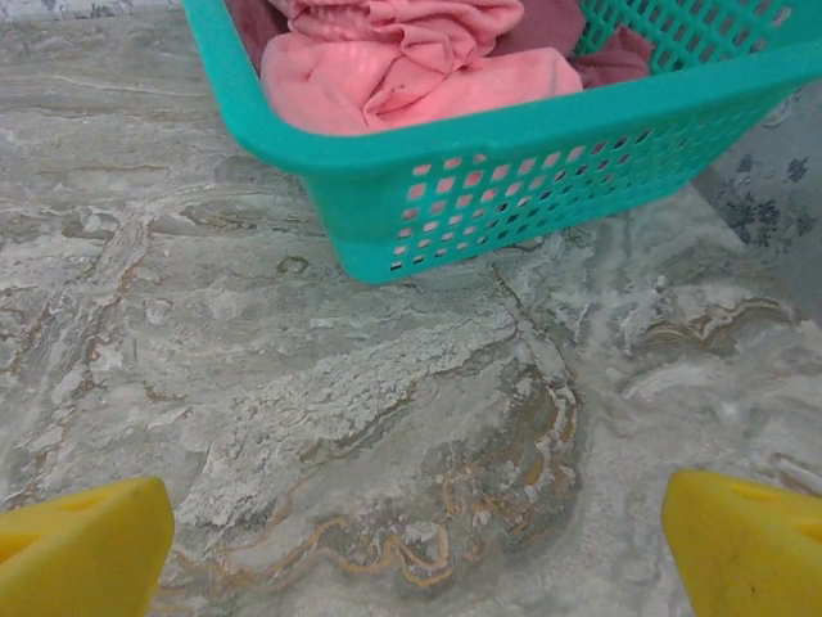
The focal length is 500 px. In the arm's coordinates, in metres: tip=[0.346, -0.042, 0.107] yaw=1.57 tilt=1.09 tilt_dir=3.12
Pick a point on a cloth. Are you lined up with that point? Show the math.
Cloth: pixel (361, 64)
Spot straight below the gripper: (406, 580)
Error right in the image ≈ -0.023 m
Error up in the image ≈ 0.222 m
Image right, in the arm's axes = (cos(yaw), sin(yaw)) = (cos(1.57), sin(1.57)) = (0.001, 1.000)
Image up, in the arm's axes = (-sin(yaw), cos(yaw)) = (-1.000, 0.001)
Move = error right × image right + error up × image up = -0.023 × (0.001, 1.000) + 0.222 × (-1.000, 0.001) = (-0.222, -0.023) m
Goal = tip + move = (0.346, -0.042) + (-0.222, -0.023) = (0.124, -0.065) m
Length of the move = √((-0.222)² + (-0.023)²) = 0.223 m
Lined up (within 0.02 m)? 0.223 ≥ 0.02, so no
